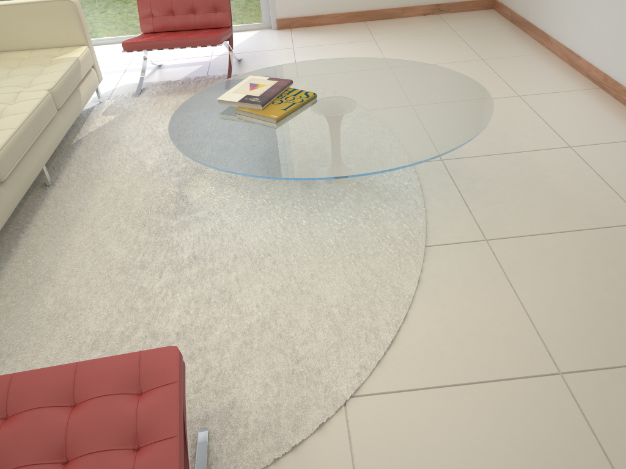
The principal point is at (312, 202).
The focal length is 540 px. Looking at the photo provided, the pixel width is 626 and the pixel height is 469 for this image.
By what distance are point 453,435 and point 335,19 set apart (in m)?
4.24

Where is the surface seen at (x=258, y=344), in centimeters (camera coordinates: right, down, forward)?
(-19, 50, 191)

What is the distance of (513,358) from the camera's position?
180 cm

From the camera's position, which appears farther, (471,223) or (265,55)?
(265,55)

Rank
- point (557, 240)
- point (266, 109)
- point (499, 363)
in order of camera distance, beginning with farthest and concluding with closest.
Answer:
point (266, 109), point (557, 240), point (499, 363)

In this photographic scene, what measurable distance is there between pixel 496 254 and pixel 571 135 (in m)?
1.19

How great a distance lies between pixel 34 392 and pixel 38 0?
9.64 feet

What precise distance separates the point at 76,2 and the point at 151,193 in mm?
1583

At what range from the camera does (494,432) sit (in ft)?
5.19

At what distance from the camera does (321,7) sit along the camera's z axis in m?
5.01

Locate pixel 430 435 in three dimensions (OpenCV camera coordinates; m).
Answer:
(0.35, 0.69, 1.59)

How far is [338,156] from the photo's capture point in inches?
86.2

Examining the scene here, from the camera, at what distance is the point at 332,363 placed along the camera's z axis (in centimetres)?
183

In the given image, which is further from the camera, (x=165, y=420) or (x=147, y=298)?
(x=147, y=298)

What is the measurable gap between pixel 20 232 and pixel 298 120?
1437 millimetres

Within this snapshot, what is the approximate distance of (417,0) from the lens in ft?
16.6

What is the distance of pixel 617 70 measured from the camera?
3.31 m

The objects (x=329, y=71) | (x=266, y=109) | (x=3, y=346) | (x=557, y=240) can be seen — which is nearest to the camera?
(x=3, y=346)

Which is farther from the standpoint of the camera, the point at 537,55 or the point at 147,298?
the point at 537,55

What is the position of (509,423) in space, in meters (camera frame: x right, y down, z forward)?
(0.58, 0.66, 1.60)

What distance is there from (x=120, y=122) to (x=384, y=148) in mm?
2112

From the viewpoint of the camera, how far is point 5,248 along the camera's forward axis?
8.21 ft

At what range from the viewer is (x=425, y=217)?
8.10 feet
